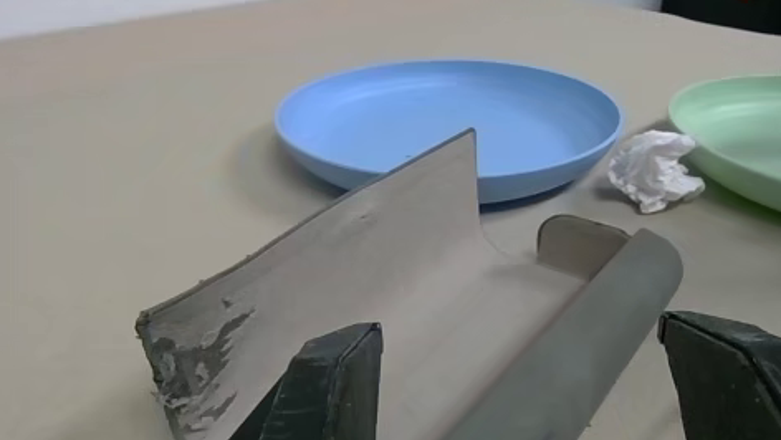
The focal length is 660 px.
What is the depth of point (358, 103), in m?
0.402
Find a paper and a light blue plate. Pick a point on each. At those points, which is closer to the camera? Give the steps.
Paper: pixel (646, 169), depth ~ 31.6 cm
Light blue plate: pixel (351, 124), depth ~ 37.3 cm
Comparison: 31.6 < 37.3
Closer: paper
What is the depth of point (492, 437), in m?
0.151
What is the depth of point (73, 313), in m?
0.231
